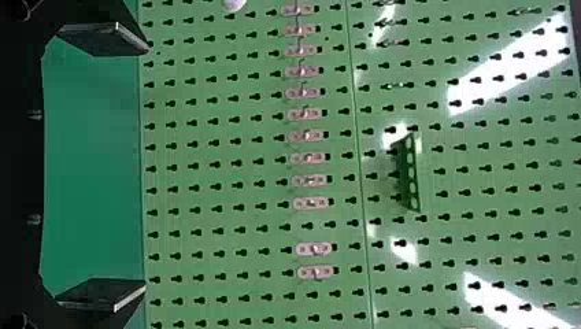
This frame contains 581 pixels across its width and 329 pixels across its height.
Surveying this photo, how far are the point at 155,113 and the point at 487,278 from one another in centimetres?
82.7

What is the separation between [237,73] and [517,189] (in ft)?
2.220

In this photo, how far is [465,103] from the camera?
2.154ft

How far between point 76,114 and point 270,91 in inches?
14.89

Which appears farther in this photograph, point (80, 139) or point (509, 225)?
point (509, 225)

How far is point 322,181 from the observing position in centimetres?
65.6

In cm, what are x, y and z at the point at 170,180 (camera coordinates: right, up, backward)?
(-27.8, -3.0, -67.7)

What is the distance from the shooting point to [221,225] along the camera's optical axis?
2.175 ft

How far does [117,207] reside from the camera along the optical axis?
605mm

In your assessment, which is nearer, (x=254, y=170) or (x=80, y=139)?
(x=80, y=139)

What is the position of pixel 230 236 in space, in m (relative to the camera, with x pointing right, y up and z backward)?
(-0.136, -0.155, -0.661)

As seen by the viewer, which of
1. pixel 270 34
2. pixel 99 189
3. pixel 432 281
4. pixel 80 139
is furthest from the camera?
pixel 270 34

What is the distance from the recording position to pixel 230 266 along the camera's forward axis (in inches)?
25.85

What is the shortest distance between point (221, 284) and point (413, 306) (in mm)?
420

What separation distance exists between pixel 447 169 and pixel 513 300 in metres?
0.310

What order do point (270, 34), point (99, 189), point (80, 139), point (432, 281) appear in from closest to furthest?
point (80, 139), point (99, 189), point (432, 281), point (270, 34)

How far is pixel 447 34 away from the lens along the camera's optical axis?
2.196ft

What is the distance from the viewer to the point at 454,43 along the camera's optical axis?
667 millimetres

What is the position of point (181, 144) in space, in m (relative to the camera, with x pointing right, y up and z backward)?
(-0.255, 0.052, -0.682)

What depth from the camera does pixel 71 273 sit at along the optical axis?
51.0 centimetres

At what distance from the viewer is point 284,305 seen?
2.115ft

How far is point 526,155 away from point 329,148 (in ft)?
1.418

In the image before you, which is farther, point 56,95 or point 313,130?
point 313,130
